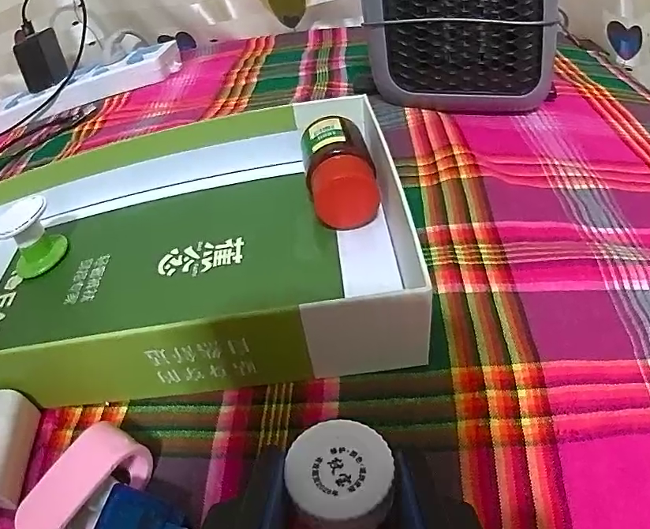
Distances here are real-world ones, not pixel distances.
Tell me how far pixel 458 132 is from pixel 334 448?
212 millimetres

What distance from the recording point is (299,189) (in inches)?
9.47

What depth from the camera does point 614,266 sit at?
0.177 metres

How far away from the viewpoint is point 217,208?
0.782 ft

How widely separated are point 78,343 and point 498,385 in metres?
0.133

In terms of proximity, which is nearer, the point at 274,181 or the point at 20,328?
the point at 20,328

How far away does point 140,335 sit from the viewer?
0.135 metres

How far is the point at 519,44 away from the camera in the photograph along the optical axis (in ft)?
0.825

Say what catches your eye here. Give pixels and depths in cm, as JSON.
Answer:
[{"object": "small grey jar", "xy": [338, 478], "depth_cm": 10.6}, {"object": "grey fan", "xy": [462, 23], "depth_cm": 25.0}, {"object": "red-lid bottle", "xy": [343, 176], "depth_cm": 19.4}, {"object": "green tray box", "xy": [87, 373], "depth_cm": 14.5}]

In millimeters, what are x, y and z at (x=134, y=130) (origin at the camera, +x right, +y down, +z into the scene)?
(-144, -106, 342)

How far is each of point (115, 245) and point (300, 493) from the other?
0.172 m

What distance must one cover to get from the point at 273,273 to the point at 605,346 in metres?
0.131

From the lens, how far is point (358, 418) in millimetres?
144

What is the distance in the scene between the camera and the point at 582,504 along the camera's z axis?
0.111m

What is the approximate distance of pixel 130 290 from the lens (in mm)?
202

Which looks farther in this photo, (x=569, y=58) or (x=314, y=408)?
(x=569, y=58)

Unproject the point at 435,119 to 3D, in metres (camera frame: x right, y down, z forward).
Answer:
(0.066, -0.089, 0.280)

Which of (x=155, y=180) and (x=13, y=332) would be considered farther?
(x=155, y=180)
